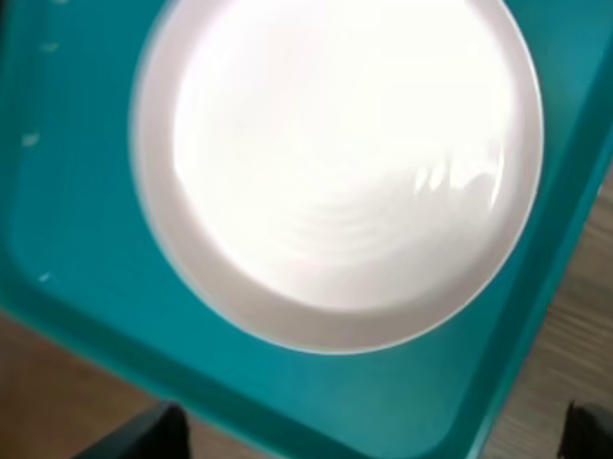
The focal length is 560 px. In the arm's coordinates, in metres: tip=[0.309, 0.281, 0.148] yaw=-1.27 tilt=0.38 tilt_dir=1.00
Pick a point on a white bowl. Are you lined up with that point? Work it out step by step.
White bowl: pixel (336, 116)
Where the gripper would land: (468, 259)
Offset right in the picture ≈ -0.062 m
Offset up in the picture ≈ 0.061 m
Picture right, in the arm's axes = (cos(yaw), sin(yaw)) = (cos(-1.27), sin(-1.27)) = (0.296, -0.955)
Picture up, in the arm's axes = (-sin(yaw), cos(yaw)) = (0.955, 0.296)
Move = offset right * picture right + offset up * picture up = -0.062 * (0.296, -0.955) + 0.061 * (0.955, 0.296) = (0.040, 0.077) m
Goal = tip + move = (0.309, 0.281) + (0.040, 0.077) = (0.349, 0.358) m
Length of the move = sqrt(0.040^2 + 0.077^2) = 0.087 m
Lined up (within 0.02 m)? 0.087 >= 0.02, so no
